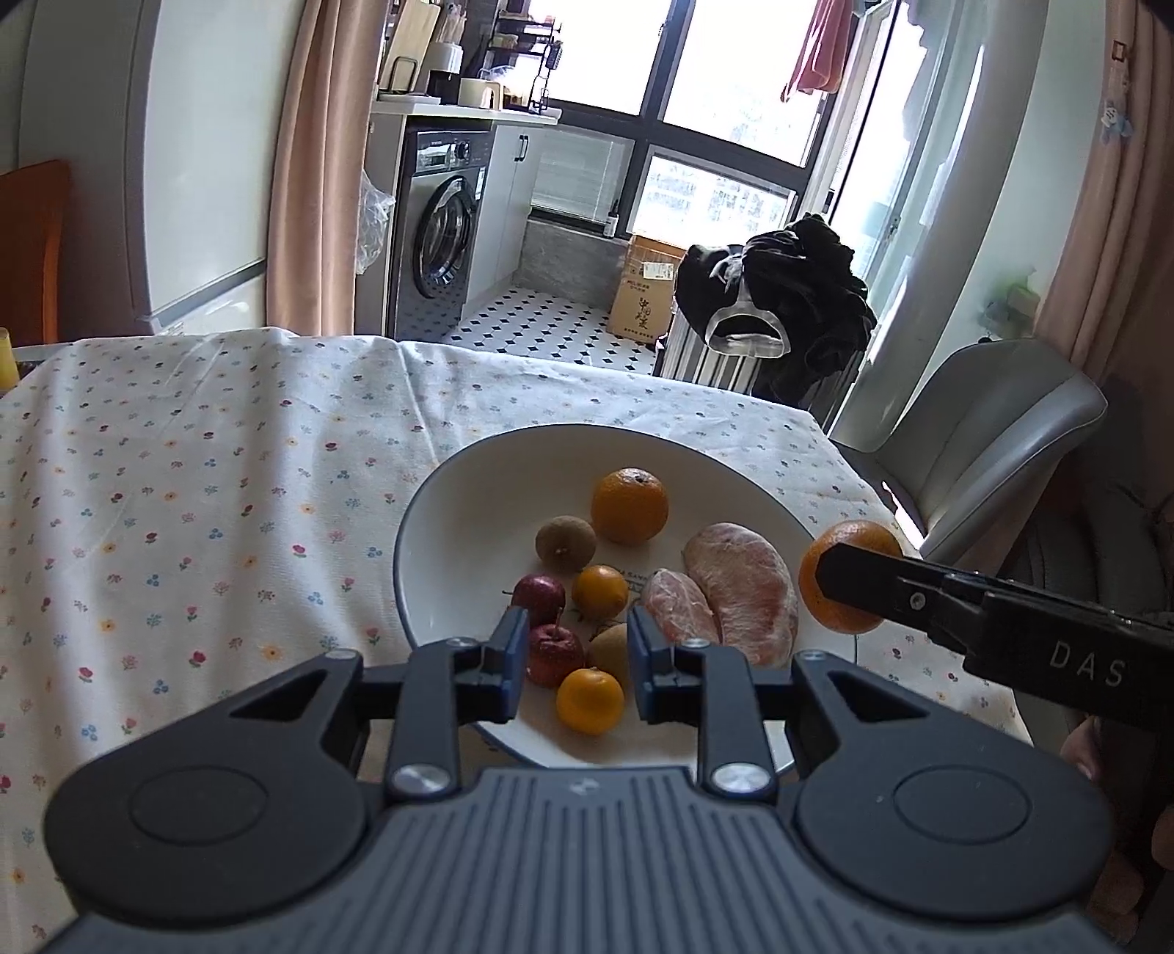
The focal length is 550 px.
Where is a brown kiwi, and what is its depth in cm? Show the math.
Location: (564, 541)
Opposite edges: (539, 529), (592, 556)
Size in the image = √((592 - 539)² + (556 - 529)²) = 59 px
Real size ≈ 2.7 cm
Depth = focal length · real size / size in the image = 550 · 2.7 / 59 = 25.2 cm
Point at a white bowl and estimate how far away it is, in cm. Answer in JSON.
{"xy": [470, 525], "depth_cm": 24.4}
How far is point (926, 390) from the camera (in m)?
1.010
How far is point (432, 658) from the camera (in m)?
0.092
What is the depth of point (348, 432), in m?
0.307
